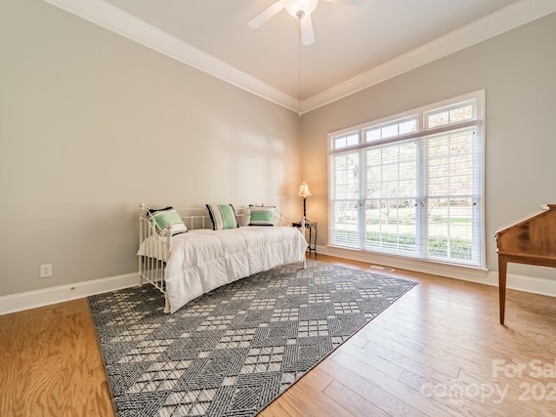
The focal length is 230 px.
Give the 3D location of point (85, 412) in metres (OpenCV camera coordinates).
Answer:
(-0.83, 0.88, 1.02)

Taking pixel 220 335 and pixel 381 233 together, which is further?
pixel 381 233

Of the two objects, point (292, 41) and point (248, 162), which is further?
point (248, 162)

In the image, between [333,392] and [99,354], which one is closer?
[333,392]

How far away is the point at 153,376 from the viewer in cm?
121

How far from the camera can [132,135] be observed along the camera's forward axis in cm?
261

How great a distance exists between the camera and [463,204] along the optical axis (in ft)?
9.01

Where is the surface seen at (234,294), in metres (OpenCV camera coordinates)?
(-0.44, 0.86, 2.35)

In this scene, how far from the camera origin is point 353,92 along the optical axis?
12.4 ft

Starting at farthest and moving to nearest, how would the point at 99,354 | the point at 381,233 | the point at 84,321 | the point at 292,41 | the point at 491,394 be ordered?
the point at 381,233
the point at 292,41
the point at 84,321
the point at 99,354
the point at 491,394

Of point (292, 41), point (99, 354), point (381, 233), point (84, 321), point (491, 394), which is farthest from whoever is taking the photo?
point (381, 233)

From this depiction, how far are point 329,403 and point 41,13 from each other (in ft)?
12.2

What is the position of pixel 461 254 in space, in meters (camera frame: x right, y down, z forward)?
(2.20, 0.55, 2.77)

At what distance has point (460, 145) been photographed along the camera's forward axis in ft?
9.06

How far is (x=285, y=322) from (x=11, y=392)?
1484mm

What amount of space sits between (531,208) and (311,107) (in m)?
3.41

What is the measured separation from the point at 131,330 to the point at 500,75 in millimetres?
4242

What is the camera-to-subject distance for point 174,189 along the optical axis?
9.63 feet

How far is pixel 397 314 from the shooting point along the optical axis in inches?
74.4

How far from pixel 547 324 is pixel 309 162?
140 inches

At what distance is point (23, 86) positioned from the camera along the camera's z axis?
80.4 inches

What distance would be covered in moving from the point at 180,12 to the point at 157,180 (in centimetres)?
180

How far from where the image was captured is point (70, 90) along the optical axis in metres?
2.25
